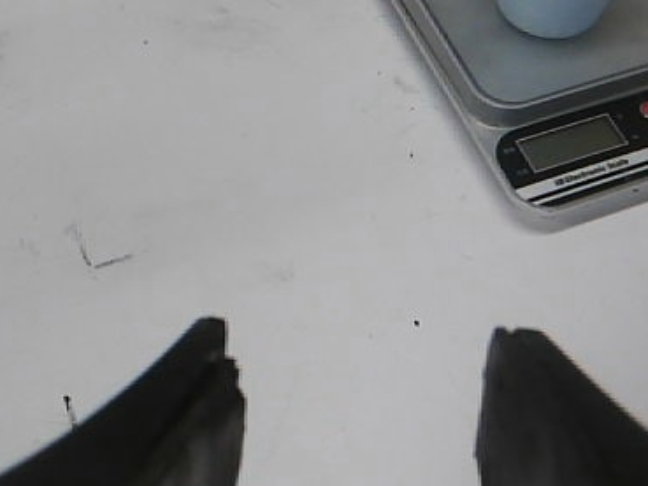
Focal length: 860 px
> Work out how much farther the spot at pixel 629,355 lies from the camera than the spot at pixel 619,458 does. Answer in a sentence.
The spot at pixel 629,355 is farther by 11.9 inches.
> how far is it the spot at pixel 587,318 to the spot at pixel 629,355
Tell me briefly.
approx 1.0 inches
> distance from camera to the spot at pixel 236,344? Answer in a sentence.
I'd estimate 15.2 inches.
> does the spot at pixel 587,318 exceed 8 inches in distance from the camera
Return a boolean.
true
